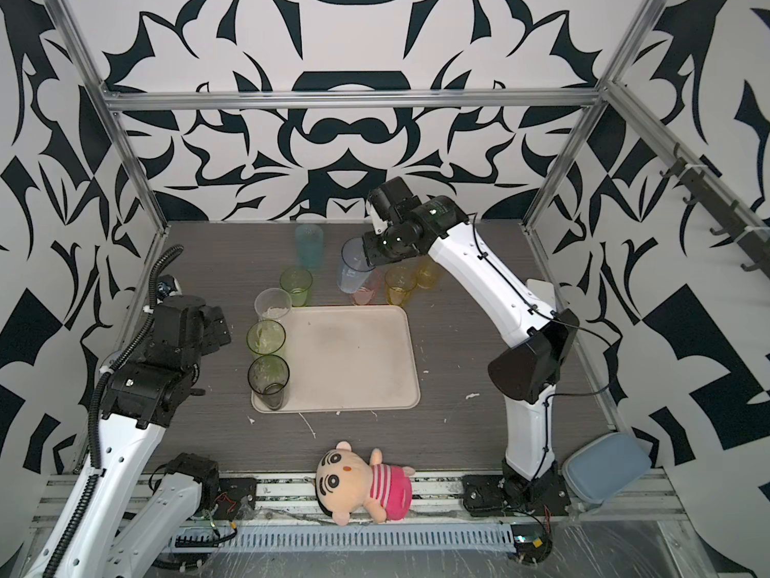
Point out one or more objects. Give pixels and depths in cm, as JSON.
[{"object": "short green plastic cup", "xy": [297, 282], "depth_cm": 107.1}, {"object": "dark grey plastic cup", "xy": [269, 381], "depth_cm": 87.3}, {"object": "teal plastic cup", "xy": [308, 238], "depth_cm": 108.9}, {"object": "beige plastic tray", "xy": [342, 359], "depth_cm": 93.6}, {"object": "clear plastic cup", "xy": [270, 303], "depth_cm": 90.6}, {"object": "short yellow plastic cup", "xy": [398, 284], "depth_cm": 105.9}]
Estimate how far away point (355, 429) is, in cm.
84.7
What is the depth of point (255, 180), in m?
1.153
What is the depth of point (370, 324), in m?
1.012
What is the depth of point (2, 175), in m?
0.670
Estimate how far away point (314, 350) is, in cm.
95.6
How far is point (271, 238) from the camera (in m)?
1.012
